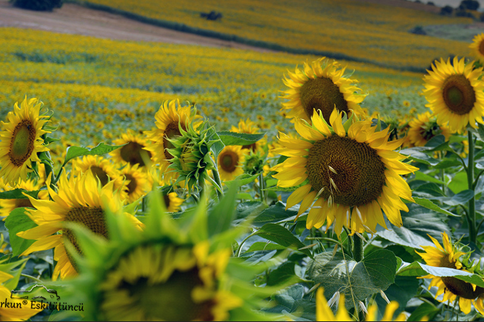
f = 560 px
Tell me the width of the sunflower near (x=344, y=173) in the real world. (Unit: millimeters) Close to 260 millimetres.
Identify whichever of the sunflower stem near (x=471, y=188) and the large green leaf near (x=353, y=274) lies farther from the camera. The sunflower stem is deeper.
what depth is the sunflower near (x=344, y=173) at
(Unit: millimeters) 985 millimetres, roughly.
